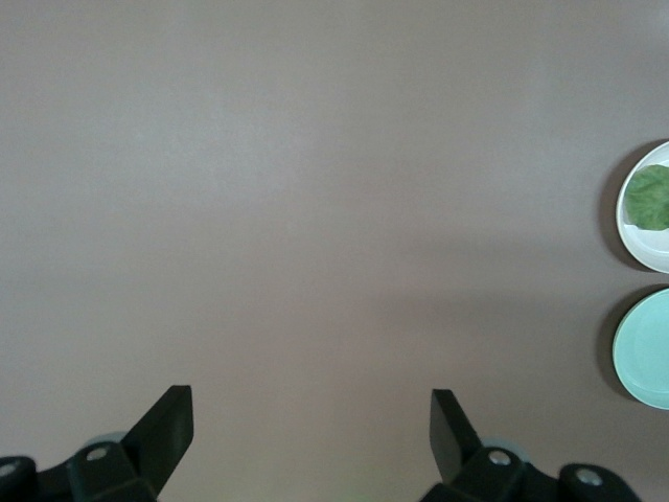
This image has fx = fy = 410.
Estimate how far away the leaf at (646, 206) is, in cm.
59.9
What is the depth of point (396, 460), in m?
0.671
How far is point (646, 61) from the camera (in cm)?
57.2
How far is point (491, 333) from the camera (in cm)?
63.5
